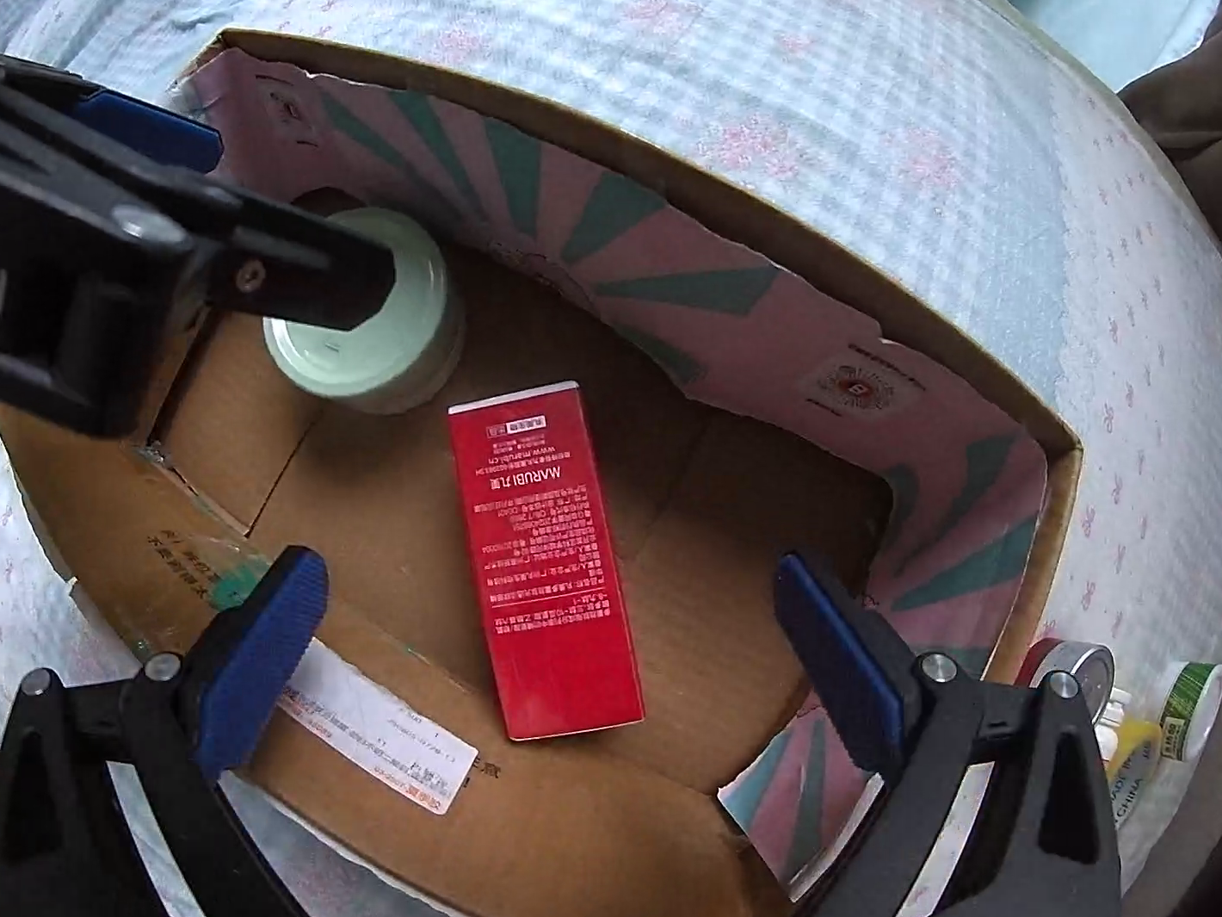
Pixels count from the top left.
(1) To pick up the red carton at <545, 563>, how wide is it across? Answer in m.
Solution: 0.040 metres or so.
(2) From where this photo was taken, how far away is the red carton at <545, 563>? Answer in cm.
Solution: That's 14.2 centimetres.
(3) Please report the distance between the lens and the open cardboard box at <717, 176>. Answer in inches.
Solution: About 3.9 inches.
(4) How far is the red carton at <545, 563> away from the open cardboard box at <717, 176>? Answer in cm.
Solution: The distance is about 10.7 centimetres.
